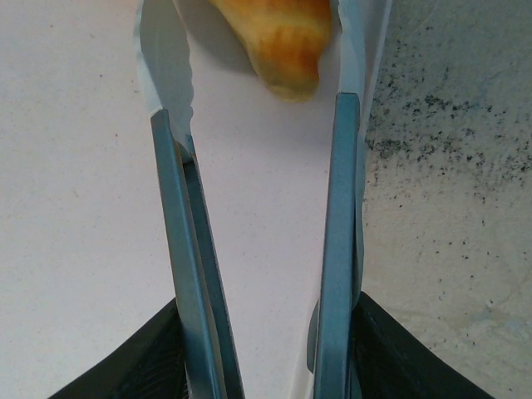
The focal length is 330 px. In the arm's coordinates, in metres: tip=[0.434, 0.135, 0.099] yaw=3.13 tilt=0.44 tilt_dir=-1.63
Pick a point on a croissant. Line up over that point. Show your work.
Croissant: at (278, 34)
Going straight down, the gripper lands at: (269, 249)
Error right in the picture ~ 0.005 m
Error up in the picture ~ 0.103 m
Picture right, in the arm's axes = (cos(yaw), sin(yaw)) = (cos(3.13), sin(3.13)) = (-1.000, 0.012)
Picture up, in the arm's axes = (-sin(yaw), cos(yaw)) = (-0.012, -1.000)
Move = error right * picture right + error up * picture up = 0.005 * (-1.000, 0.012) + 0.103 * (-0.012, -1.000) = (-0.006, -0.103) m
Goal = tip + move = (0.434, 0.135) + (-0.006, -0.103) = (0.428, 0.032) m
Distance to move = sqrt((-0.006)**2 + (-0.103)**2) = 0.103 m
Already lined up (within 0.02 m)? 0.103 >= 0.02, so no
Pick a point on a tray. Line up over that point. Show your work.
Tray: at (76, 165)
Going straight down, the gripper lands at: (269, 249)
Error right in the picture ~ -0.106 m
Error up in the picture ~ 0.048 m
Picture right, in the arm's axes = (cos(yaw), sin(yaw)) = (cos(3.13), sin(3.13)) = (-1.000, 0.012)
Picture up, in the arm's axes = (-sin(yaw), cos(yaw)) = (-0.012, -1.000)
Move = error right * picture right + error up * picture up = -0.106 * (-1.000, 0.012) + 0.048 * (-0.012, -1.000) = (0.105, -0.049) m
Goal = tip + move = (0.434, 0.135) + (0.105, -0.049) = (0.539, 0.086) m
Distance to move = sqrt(0.105**2 + (-0.049)**2) = 0.116 m
Already lined up (within 0.02 m)? 0.116 >= 0.02, so no
